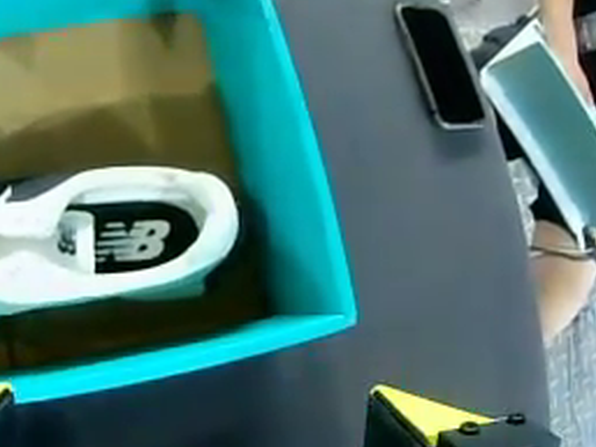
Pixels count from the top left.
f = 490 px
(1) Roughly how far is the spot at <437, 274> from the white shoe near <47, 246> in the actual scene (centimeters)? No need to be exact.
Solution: 35 cm
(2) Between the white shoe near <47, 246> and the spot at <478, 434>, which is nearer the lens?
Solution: the spot at <478, 434>
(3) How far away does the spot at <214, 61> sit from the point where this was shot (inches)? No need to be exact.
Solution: 16 in
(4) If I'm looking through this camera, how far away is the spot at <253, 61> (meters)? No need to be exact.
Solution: 0.32 m
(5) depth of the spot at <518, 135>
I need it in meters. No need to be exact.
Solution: 0.83 m
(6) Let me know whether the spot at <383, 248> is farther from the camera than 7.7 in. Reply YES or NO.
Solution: YES
